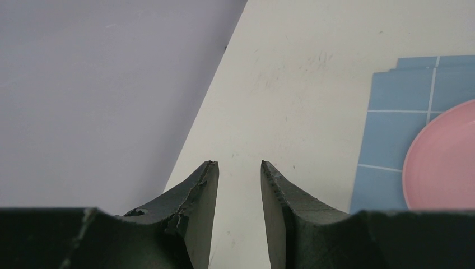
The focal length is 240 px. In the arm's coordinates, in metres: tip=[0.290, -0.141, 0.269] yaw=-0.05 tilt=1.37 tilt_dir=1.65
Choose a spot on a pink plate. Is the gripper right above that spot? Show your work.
Pink plate: at (439, 162)
Going straight down, the gripper lands at: (336, 216)
Error right in the image ≈ 0.130 m
Error up in the image ≈ 0.049 m
Image right, in the arm's axes = (cos(yaw), sin(yaw)) = (cos(-0.05), sin(-0.05)) = (0.999, -0.050)
Image up, in the arm's axes = (-sin(yaw), cos(yaw)) = (0.050, 0.999)
Move = error right × image right + error up × image up = 0.130 × (0.999, -0.050) + 0.049 × (0.050, 0.999) = (0.132, 0.042) m
Goal = tip + move = (0.290, -0.141) + (0.132, 0.042) = (0.422, -0.099) m
Length of the move = √(0.132² + 0.042²) = 0.139 m
Lined up (within 0.02 m)? 0.139 ≥ 0.02, so no
